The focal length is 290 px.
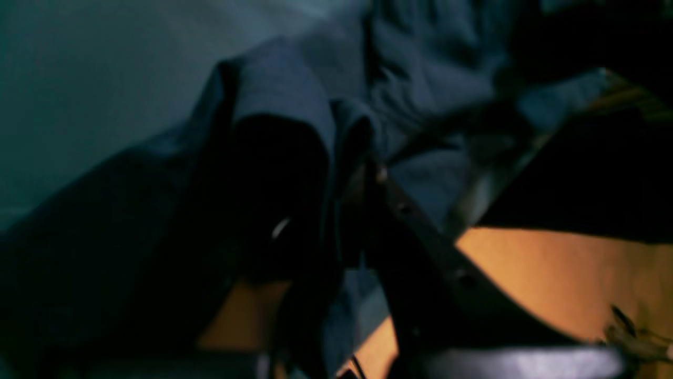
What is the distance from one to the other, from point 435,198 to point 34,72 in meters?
0.23

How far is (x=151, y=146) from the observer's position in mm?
145

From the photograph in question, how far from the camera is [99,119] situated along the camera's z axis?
0.466 ft

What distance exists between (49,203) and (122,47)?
0.280 feet

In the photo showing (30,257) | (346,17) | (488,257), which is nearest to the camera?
(30,257)

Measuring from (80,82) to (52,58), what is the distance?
1.6 centimetres

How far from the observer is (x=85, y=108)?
14.0 centimetres

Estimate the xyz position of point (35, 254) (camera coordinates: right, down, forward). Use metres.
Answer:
(-0.141, 0.028, 0.128)

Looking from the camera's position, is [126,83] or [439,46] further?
[439,46]

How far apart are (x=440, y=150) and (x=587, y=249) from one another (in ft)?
5.85

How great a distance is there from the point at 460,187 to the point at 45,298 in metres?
0.24

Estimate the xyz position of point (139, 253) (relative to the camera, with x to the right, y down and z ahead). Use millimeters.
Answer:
(-100, 30, 140)

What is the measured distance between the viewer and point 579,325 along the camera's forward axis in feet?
4.70

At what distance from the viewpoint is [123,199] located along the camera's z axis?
5.47 inches

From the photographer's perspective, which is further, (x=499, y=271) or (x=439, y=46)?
(x=499, y=271)

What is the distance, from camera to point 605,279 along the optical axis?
152.4 centimetres

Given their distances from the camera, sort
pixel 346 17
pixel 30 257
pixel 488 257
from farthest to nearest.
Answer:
pixel 488 257 → pixel 346 17 → pixel 30 257

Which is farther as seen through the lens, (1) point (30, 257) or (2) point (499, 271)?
(2) point (499, 271)

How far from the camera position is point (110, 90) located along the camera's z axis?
5.68 inches

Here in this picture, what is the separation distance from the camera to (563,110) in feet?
0.83

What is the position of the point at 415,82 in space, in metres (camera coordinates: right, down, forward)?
(0.048, -0.072, 0.186)

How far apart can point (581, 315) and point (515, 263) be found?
55.9cm

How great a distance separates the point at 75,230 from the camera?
132 mm
